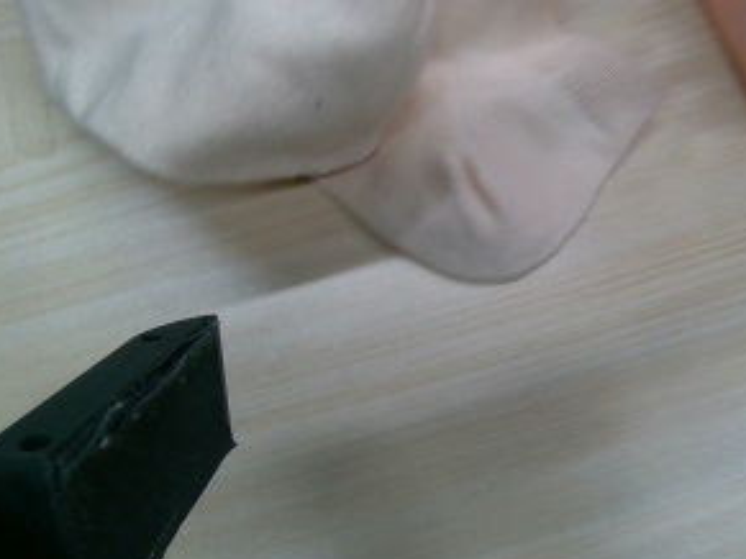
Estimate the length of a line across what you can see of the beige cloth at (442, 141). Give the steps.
Real size ≈ 13.2 cm
Edge pixels: (101, 141), (631, 141)
Apparent size = 631 - 101 = 530 px
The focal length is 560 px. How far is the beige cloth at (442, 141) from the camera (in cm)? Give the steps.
Depth = focal length * real size / apparent size = 560 * 13.2 / 530 = 13.9 cm
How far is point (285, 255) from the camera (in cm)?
13.4
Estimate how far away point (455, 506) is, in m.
0.123
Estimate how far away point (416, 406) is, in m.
0.127
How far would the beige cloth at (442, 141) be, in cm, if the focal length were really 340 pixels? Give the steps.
Depth = focal length * real size / apparent size = 340 * 13.2 / 530 = 8.5 cm
